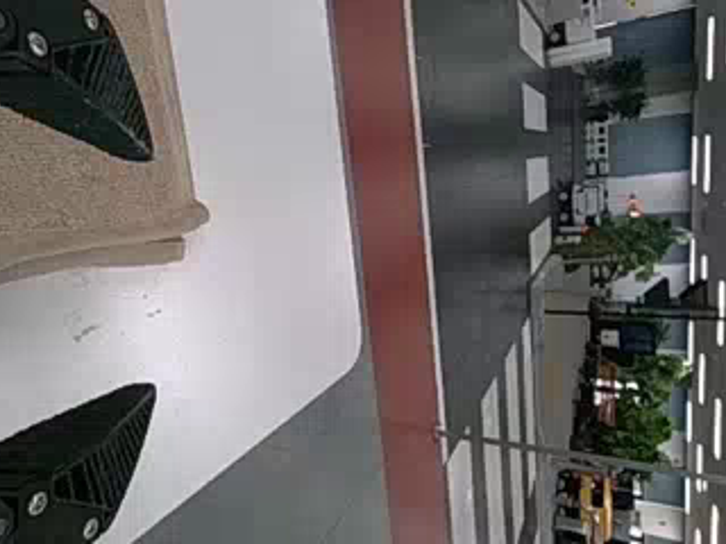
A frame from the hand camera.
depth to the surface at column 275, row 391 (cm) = 43.9
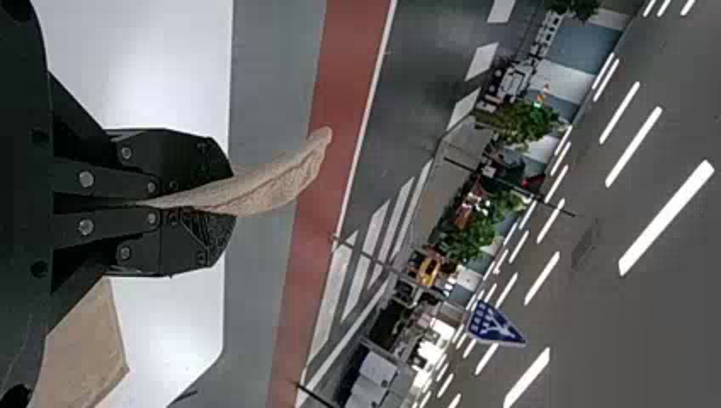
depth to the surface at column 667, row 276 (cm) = 290.7
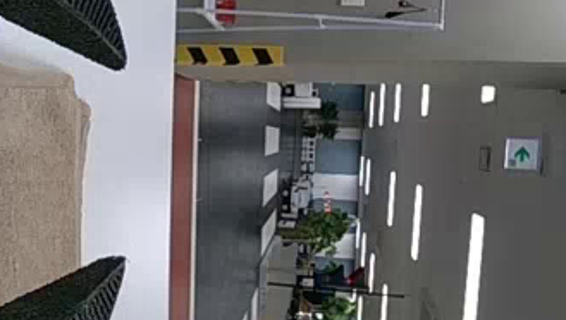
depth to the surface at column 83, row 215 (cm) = 39.3
